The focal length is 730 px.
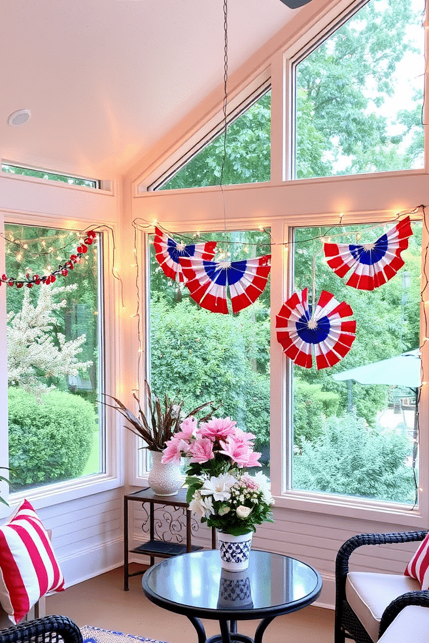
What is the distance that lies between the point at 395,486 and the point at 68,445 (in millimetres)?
2065

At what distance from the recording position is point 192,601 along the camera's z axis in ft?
9.16

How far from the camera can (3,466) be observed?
13.8 ft

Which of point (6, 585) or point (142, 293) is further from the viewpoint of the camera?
point (142, 293)

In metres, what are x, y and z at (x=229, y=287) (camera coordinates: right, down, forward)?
(0.10, -0.21, 4.61)

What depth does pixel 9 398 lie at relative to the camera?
4296 mm

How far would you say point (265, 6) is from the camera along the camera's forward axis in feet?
14.0

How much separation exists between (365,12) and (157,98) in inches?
51.8

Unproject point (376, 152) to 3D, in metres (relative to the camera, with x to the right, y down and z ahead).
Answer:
(0.93, -0.97, 4.26)

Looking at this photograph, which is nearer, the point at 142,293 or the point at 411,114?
the point at 411,114

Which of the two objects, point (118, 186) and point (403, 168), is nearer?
point (403, 168)

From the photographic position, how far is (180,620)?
3.98 m

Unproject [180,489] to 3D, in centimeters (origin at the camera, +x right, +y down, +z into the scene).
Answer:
(-22, 108, 463)

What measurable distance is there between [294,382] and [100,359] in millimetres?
1368

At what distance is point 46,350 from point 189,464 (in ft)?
6.06

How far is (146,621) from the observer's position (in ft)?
13.1

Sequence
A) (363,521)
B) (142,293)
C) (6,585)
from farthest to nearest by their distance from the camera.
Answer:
(142,293) → (363,521) → (6,585)

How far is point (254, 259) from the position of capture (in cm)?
456

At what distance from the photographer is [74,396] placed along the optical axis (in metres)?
4.74

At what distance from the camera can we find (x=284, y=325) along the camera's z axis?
4415mm

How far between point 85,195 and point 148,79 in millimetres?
870

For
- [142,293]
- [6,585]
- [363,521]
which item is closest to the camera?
[6,585]

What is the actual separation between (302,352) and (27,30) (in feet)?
7.38
